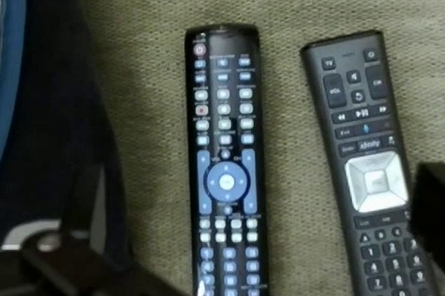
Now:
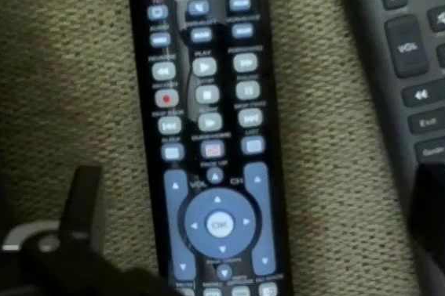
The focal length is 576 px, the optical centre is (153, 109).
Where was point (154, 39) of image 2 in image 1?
[196, 78]
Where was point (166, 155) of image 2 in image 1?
[199, 142]
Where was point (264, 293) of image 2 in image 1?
[249, 224]
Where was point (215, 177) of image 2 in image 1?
[225, 155]
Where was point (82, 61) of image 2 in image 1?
[156, 89]
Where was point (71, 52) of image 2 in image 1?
[150, 83]
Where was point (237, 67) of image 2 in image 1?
[241, 95]
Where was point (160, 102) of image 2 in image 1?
[198, 112]
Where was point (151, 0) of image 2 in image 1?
[196, 57]
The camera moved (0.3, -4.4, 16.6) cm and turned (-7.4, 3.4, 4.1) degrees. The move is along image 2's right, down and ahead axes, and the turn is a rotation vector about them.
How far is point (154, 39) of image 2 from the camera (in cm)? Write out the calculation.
In image 1: (196, 78)
Lens distortion: small
With the camera's turn undone = (196, 78) rotated by (7.4, -3.4, -4.1) degrees = (157, 1)
Shift in y = 1 - 39 = -38 px
Pixels from centre = 1 - 109 = -108 px
Depth = (focal length · move down - pixels from centre · move ahead) / shift = (576 · (-4.4) - (-108) · 16.6) / (-38) = (-2534.4 - (-1792.8)) / (-38) = -741.6 / (-38) = 19.5 cm
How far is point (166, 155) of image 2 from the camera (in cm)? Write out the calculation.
In image 1: (199, 142)
Lens distortion: small
With the camera's turn undone = (199, 142) rotated by (7.4, -3.4, -4.1) degrees = (164, 65)
Shift in y = 65 - 155 = -90 px
Pixels from centre = 65 - 109 = -44 px
Depth = (focal length · move down - pixels from centre · move ahead) / shift = (576 · (-4.4) - (-44) · 16.6) / (-90) = (-2534.4 - (-730.4)) / (-90) = -1804 / (-90) = 20.0 cm
